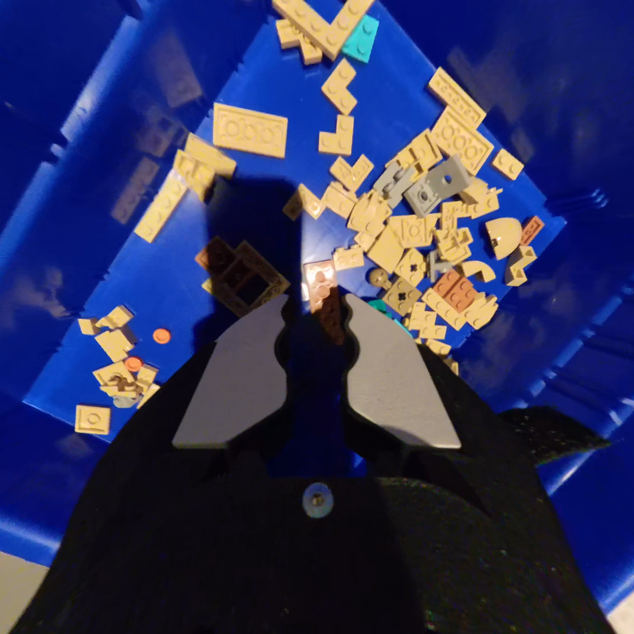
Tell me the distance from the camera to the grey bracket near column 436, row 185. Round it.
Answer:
Depth: 13cm.
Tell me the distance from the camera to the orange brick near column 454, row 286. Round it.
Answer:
Depth: 15cm.
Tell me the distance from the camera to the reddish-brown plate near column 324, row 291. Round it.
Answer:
Depth: 14cm.
